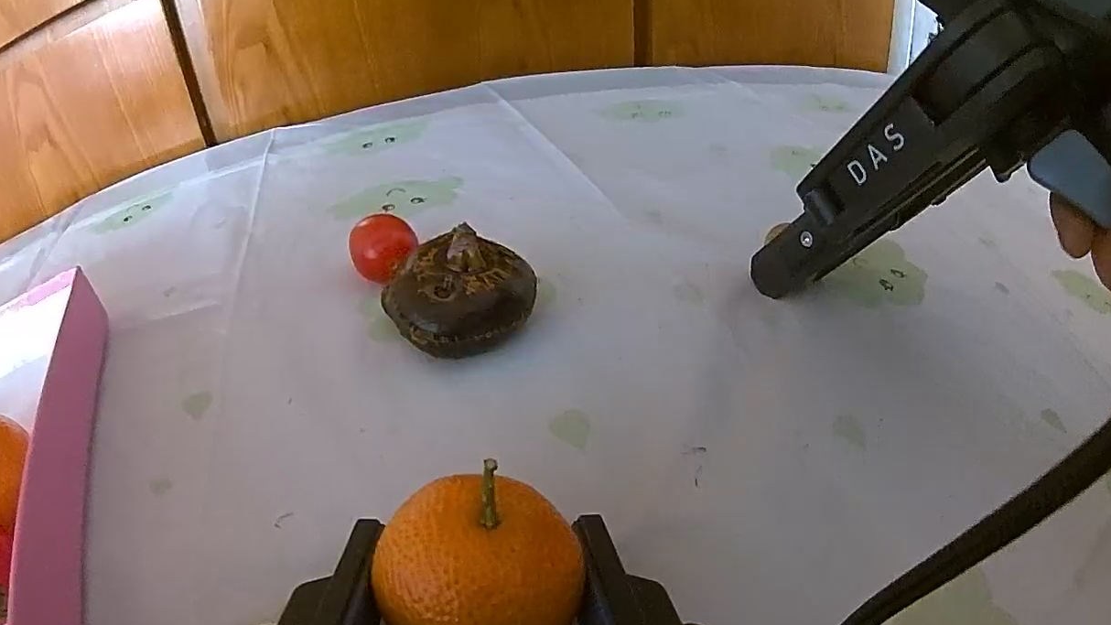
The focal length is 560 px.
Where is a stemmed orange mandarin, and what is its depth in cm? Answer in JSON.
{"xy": [479, 577], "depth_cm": 8.7}
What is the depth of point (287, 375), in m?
0.176
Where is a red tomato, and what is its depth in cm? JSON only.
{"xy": [382, 248], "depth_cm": 19.9}
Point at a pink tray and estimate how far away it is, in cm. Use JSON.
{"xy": [67, 445], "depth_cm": 13.8}
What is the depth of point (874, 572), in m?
0.104
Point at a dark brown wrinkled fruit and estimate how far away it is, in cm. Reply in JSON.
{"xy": [460, 303], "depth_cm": 16.4}
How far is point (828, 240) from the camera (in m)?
0.136
